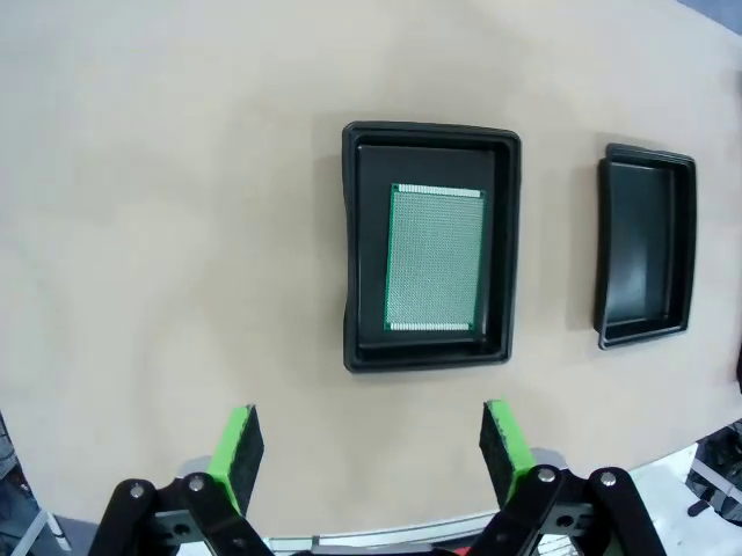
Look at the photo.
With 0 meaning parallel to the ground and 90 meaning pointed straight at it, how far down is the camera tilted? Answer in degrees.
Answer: 78
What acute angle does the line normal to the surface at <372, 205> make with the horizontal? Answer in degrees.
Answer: 89
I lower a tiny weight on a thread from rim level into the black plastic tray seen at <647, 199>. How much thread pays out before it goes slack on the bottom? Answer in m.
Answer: 0.028
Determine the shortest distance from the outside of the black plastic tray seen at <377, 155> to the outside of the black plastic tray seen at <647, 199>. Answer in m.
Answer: 0.088
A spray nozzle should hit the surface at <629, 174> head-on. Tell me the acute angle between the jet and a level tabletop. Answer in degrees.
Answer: 88
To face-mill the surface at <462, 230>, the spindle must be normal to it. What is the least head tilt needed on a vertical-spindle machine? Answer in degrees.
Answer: 2
